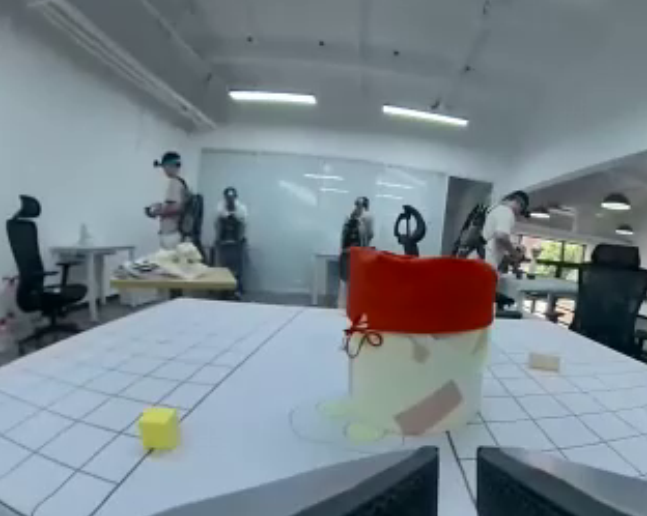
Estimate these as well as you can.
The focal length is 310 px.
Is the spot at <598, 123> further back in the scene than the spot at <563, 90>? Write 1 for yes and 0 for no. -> 0
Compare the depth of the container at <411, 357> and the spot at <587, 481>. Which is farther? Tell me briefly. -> I'd go with the container at <411, 357>.
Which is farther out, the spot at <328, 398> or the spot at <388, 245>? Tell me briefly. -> the spot at <388, 245>
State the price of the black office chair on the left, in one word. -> Unknown
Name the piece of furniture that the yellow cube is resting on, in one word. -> Table
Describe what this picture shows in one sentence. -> A gripper faces a white table marked with grid lines, holding a yellow cube, a small pale block and a pale cylindrical container with red fabric around its top, while several people stand in the room behind.
